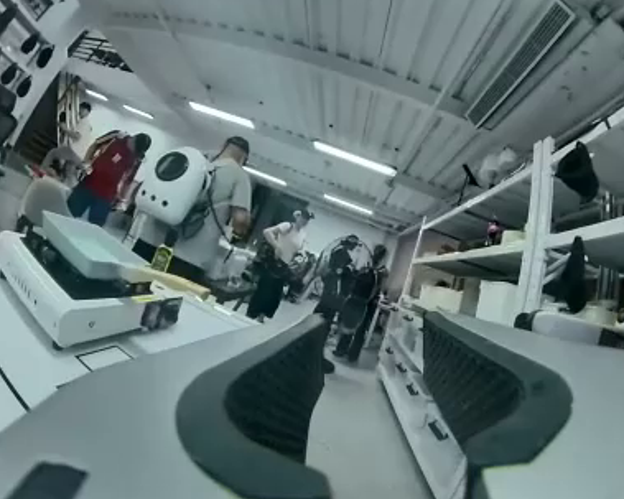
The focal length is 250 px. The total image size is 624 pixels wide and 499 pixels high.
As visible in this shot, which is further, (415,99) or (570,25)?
(415,99)

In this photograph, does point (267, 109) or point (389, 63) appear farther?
point (267, 109)

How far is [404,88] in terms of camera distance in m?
1.766

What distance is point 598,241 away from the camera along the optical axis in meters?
0.506

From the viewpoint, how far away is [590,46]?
0.482 metres

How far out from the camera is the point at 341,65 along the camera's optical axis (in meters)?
1.831

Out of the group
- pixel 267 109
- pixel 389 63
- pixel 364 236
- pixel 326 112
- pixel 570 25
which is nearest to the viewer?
pixel 570 25

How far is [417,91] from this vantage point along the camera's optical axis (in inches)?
69.00

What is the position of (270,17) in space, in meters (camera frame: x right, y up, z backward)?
(-0.504, 2.031, -1.673)

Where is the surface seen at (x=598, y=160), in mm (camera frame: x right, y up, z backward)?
(1243, 319, -588)

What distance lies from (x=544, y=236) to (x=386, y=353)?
2.206 meters

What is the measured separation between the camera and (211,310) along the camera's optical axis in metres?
0.864

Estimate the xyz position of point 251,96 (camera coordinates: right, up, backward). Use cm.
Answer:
(-97.7, 213.4, -318.7)

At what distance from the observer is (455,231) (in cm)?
237.5

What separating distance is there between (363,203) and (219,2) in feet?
12.584

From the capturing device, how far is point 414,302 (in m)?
2.283

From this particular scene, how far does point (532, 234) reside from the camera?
0.837 metres

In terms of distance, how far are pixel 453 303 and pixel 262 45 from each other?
279.0cm

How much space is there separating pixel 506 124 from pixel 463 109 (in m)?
0.470

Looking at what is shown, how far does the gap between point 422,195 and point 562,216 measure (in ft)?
9.665

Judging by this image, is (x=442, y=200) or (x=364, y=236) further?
(x=364, y=236)

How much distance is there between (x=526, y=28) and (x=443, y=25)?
0.588m

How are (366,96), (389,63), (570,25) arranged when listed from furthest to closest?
(366,96) → (389,63) → (570,25)
